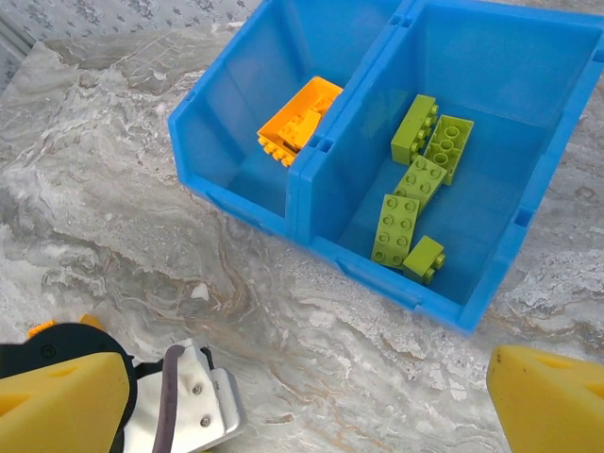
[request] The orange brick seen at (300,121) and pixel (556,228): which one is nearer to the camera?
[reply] pixel (556,228)
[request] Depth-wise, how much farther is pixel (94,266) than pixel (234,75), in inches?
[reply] about 2.6 inches
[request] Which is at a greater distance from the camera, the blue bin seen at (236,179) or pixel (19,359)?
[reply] the blue bin seen at (236,179)
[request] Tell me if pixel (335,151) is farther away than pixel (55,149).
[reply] no
